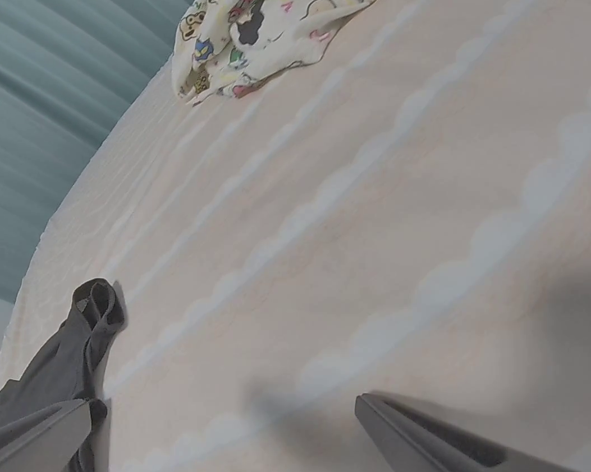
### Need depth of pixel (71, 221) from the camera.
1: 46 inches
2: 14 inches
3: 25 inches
3

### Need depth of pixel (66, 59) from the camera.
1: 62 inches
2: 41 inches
2

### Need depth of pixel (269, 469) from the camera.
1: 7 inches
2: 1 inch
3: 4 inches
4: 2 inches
3

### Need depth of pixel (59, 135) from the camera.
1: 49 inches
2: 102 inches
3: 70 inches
1

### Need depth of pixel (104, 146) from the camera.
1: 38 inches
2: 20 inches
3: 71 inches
1

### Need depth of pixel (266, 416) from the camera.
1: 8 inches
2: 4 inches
2

